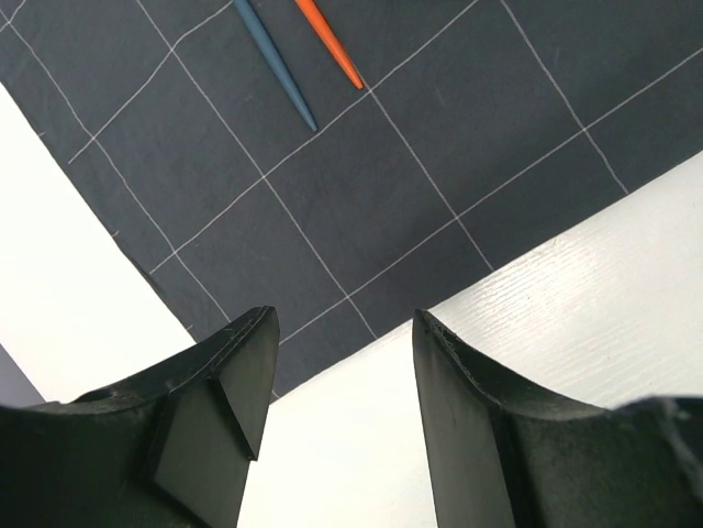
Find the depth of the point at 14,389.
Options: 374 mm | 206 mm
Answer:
374 mm
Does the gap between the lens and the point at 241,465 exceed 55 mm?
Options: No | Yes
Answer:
Yes
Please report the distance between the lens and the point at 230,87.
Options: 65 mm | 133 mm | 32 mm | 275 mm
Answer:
275 mm
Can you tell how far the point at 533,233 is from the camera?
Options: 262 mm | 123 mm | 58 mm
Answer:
262 mm
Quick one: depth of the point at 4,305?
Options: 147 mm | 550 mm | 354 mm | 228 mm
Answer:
354 mm
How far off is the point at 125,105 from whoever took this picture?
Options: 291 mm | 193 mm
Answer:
291 mm
